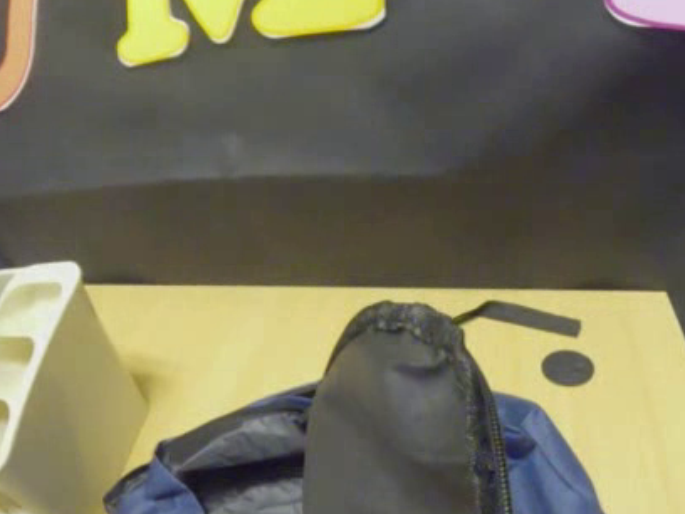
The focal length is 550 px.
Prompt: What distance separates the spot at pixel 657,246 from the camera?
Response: 550 mm

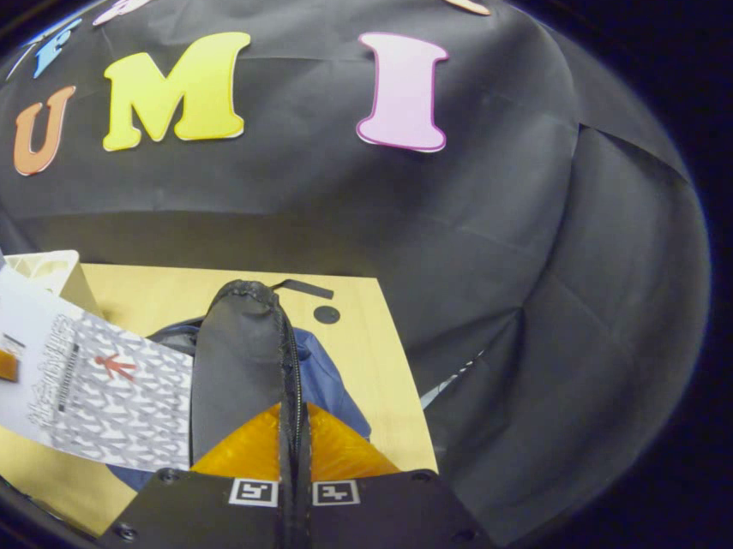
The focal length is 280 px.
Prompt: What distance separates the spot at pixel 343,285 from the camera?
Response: 679 mm

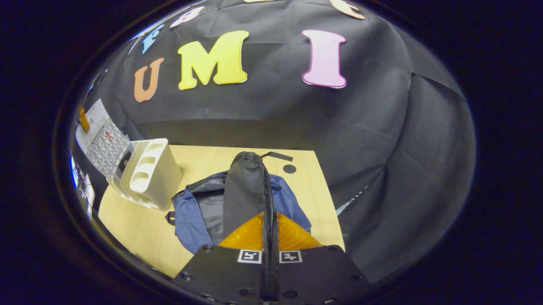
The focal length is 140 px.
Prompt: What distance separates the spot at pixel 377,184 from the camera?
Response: 600 mm

